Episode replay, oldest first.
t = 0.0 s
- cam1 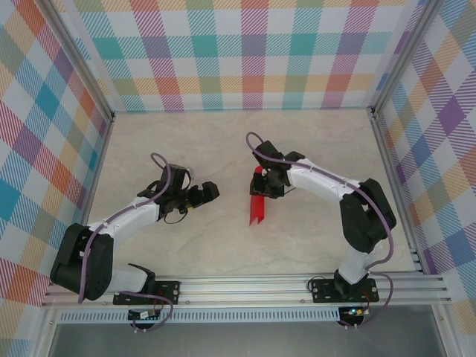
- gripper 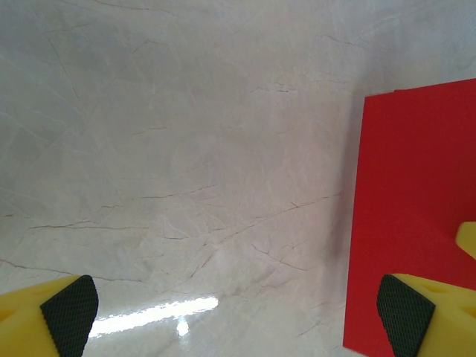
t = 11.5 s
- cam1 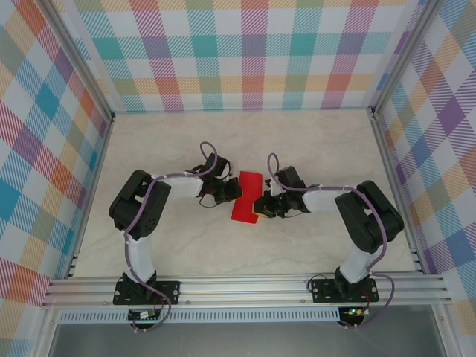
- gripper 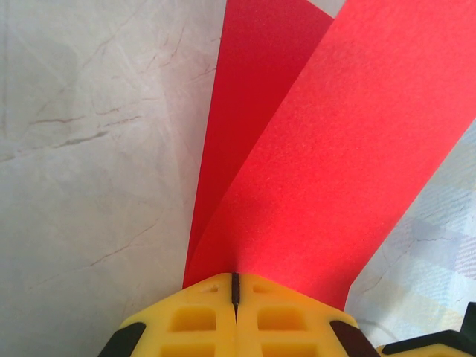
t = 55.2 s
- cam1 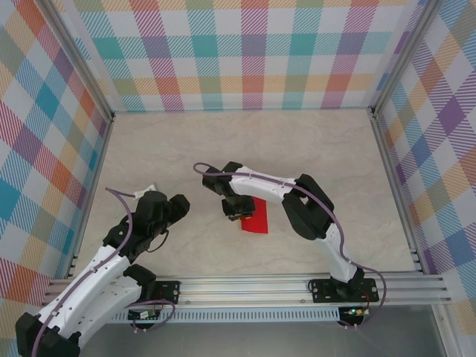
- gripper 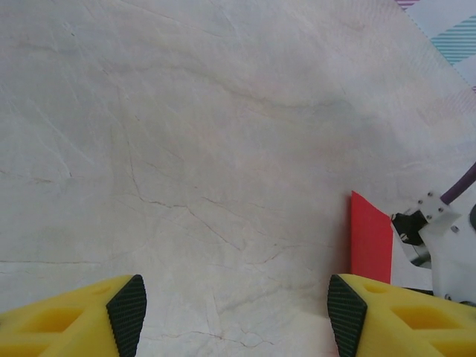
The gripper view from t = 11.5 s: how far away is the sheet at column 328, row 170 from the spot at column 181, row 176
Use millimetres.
Roughly 56 millimeters.
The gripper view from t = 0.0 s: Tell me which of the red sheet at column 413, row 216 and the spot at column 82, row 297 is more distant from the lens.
The red sheet at column 413, row 216 is the farther one.
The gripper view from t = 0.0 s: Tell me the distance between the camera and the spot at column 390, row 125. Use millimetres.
210 millimeters, roughly.
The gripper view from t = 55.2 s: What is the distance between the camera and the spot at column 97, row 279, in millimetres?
I'd estimate 185 millimeters.
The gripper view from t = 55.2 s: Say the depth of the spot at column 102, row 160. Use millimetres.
Looks like 200 millimeters.
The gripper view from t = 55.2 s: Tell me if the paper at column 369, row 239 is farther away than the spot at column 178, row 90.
Yes
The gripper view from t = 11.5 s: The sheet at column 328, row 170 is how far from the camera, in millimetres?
105 millimeters or so.
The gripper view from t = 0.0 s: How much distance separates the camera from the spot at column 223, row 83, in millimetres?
It's roughly 166 millimeters from the lens.
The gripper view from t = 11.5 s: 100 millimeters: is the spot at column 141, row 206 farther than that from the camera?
No
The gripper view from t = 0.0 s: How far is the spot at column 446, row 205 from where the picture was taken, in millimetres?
It's roughly 182 millimeters from the lens.
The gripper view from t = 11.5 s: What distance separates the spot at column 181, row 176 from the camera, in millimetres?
Its depth is about 75 millimeters.
